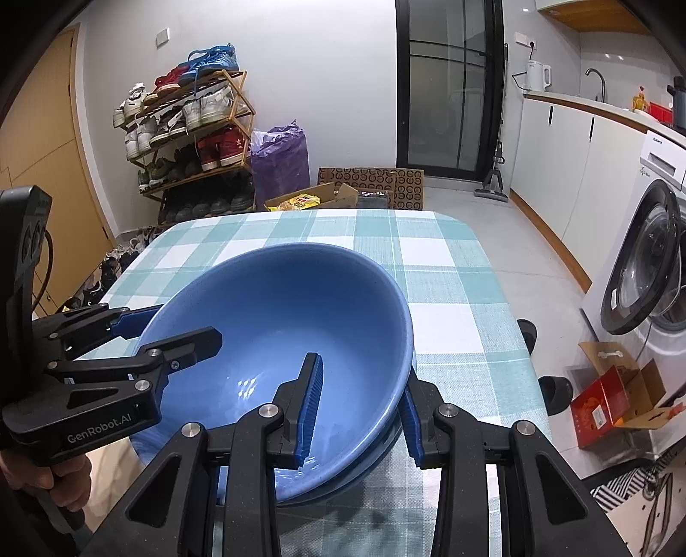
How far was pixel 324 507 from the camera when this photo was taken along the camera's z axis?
0.150m

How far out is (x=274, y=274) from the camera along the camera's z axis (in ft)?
0.622

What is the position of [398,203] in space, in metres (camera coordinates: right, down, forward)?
(0.203, -0.428, 1.151)

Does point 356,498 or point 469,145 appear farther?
point 469,145

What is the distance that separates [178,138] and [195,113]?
0.156 m

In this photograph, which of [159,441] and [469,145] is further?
[469,145]

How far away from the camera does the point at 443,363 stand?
0.244 meters

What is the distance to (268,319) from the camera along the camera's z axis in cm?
19.6

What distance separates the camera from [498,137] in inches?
55.28

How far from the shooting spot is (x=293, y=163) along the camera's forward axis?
92.9 centimetres

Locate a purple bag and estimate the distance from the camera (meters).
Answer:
[279,158], 0.835 meters

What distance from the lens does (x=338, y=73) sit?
814 mm

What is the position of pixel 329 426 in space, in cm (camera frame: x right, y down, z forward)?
(-1.6, 8.2, 15.1)

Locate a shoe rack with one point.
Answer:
[193,142]

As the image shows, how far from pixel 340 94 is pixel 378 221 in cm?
85.8

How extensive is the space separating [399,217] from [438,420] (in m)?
0.440

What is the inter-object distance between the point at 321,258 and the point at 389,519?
0.657 ft

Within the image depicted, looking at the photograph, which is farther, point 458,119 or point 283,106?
point 458,119

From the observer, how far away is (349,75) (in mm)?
821

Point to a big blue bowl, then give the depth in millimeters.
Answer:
[274, 307], 195 millimeters
